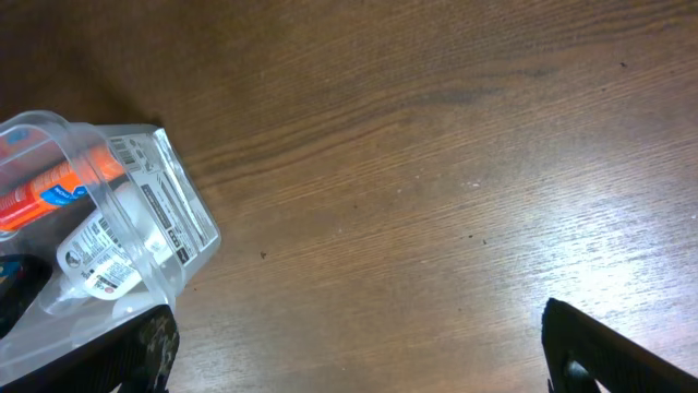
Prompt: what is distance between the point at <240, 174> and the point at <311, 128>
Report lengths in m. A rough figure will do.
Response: about 0.07 meters

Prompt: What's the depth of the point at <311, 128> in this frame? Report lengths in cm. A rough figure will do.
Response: about 26 centimeters

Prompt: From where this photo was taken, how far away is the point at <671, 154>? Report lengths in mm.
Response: about 242 millimeters

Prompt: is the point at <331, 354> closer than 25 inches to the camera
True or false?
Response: true

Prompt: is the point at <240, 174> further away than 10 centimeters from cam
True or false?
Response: true

